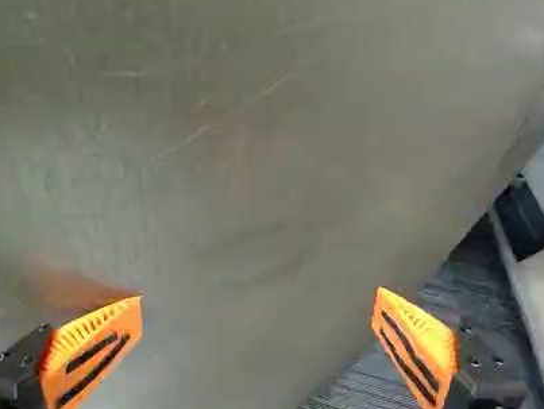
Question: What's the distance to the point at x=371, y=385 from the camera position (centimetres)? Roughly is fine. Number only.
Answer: 100

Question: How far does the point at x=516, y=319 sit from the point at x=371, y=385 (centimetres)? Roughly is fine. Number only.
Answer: 68

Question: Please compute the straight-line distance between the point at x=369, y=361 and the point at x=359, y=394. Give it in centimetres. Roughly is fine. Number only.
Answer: 12

